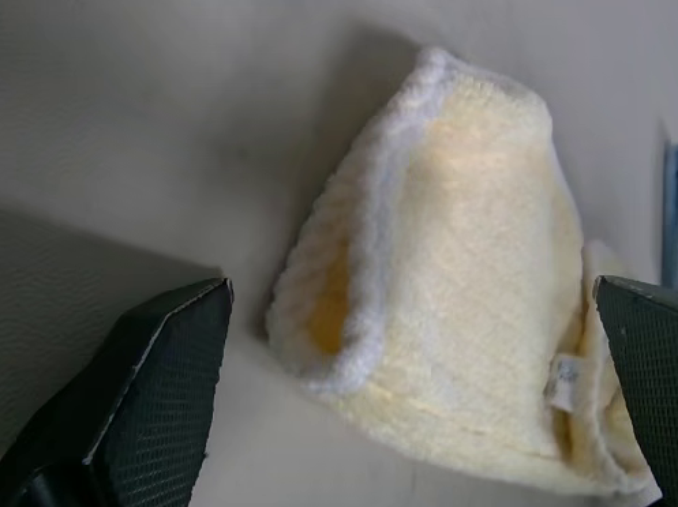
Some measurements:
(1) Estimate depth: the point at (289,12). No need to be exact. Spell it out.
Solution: one hundred thirteen millimetres
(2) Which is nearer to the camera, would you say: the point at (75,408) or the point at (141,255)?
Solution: the point at (75,408)
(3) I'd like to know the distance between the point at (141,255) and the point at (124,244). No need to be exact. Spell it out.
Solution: three millimetres
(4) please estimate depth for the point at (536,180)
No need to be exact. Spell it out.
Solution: one hundred eighty-four millimetres
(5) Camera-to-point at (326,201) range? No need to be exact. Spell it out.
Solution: one hundred thirteen millimetres
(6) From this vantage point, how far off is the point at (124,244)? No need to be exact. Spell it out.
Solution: eighty-seven millimetres
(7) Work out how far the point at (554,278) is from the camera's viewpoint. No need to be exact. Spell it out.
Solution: two hundred seven millimetres
